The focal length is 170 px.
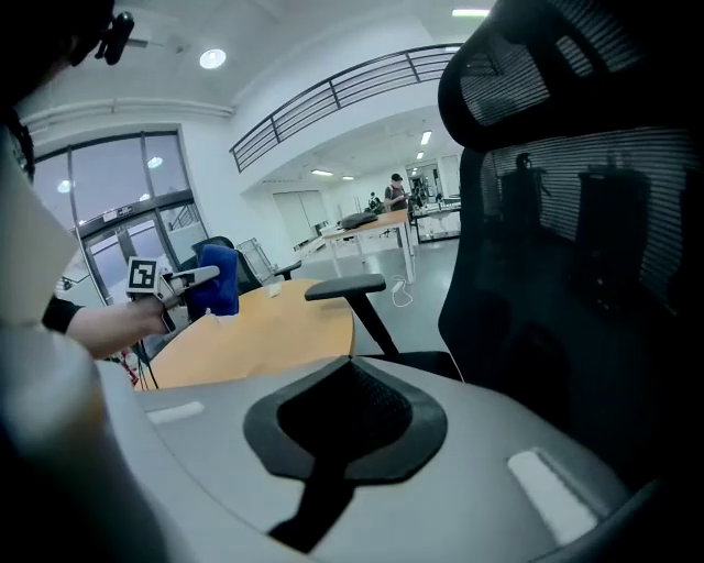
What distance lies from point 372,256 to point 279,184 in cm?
440.0

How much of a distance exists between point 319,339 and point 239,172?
519.6 cm

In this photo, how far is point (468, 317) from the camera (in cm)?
27.8

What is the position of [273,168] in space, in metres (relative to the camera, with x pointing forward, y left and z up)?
(3.197, 1.790, 2.407)

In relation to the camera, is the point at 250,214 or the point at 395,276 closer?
the point at 395,276

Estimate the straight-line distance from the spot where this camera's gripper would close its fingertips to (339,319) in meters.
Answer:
0.351

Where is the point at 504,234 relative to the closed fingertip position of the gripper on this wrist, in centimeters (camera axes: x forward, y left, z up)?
(8.2, -22.9, 11.1)

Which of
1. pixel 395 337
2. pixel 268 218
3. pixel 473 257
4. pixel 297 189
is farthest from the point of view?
pixel 297 189

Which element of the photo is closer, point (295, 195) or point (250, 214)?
point (250, 214)

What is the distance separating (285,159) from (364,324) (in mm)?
3926

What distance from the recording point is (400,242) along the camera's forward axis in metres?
3.284

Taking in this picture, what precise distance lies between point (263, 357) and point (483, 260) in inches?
21.20

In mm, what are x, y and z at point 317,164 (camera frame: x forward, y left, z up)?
(3999, 948, 3006)

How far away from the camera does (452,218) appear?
3.027 metres

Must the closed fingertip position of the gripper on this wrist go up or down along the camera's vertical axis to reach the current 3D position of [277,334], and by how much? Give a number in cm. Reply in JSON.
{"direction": "down", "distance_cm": 13.0}

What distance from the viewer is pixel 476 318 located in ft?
0.822

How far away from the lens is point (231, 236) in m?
3.521

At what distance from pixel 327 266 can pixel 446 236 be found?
2483mm

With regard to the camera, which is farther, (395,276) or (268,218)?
(268,218)

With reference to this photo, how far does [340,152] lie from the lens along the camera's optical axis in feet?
11.595

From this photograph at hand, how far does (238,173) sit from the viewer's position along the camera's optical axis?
3.594 metres

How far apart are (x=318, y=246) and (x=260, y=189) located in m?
2.910

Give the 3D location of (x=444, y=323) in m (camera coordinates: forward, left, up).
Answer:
(0.370, -0.229, -0.122)

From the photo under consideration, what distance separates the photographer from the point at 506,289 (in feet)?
0.601

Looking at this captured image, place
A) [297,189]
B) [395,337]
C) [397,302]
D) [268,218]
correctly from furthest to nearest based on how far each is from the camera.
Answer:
[297,189] → [268,218] → [397,302] → [395,337]

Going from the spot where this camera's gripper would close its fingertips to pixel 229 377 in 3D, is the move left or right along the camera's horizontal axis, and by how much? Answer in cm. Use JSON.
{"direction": "left", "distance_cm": 31.0}

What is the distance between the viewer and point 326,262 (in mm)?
3974
